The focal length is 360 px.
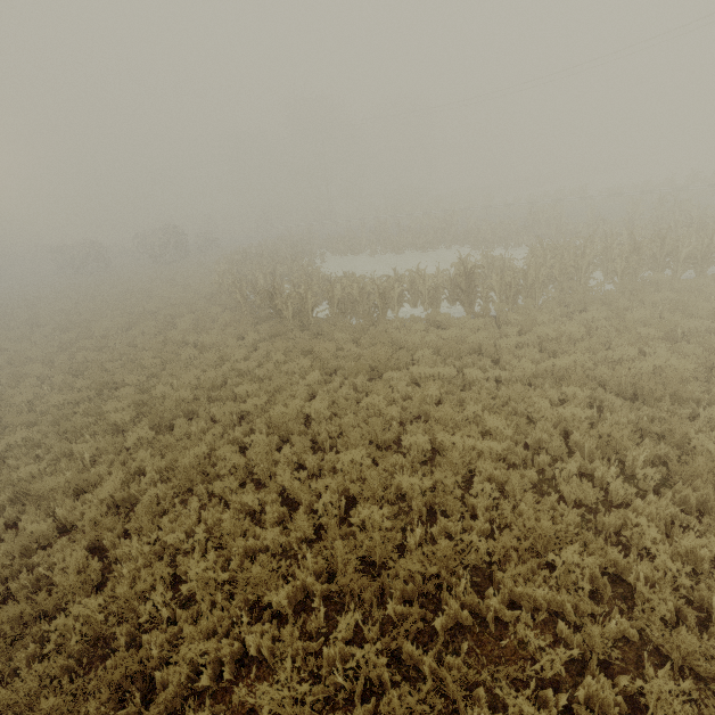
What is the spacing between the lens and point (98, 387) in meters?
11.3

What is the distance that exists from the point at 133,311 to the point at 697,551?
23965 millimetres

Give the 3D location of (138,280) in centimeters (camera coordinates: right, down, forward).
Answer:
(-1768, -621, 2949)

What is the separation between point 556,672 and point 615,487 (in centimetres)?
294

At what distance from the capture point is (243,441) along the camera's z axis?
8.21 m

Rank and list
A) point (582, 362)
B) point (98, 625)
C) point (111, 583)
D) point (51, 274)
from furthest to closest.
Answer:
point (51, 274) > point (582, 362) > point (111, 583) > point (98, 625)

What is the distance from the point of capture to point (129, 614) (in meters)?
5.02

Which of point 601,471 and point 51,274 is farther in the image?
point 51,274

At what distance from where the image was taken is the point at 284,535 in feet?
18.5

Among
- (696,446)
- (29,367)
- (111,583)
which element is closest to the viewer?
(111,583)

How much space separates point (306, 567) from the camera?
5.25m

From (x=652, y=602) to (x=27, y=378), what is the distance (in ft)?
57.3

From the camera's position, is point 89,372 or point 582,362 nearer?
point 582,362

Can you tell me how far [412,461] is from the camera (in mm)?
6999

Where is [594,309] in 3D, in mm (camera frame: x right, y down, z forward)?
(7361, -1503, 11230)

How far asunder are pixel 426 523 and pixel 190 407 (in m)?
6.85

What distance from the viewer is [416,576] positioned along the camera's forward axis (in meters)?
4.56

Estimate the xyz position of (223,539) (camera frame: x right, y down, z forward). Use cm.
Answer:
(-207, 281, 568)

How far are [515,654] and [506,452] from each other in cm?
303

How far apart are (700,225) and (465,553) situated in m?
17.6

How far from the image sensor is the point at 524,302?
12.6 metres

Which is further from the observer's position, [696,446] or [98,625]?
[696,446]

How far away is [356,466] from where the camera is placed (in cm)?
660
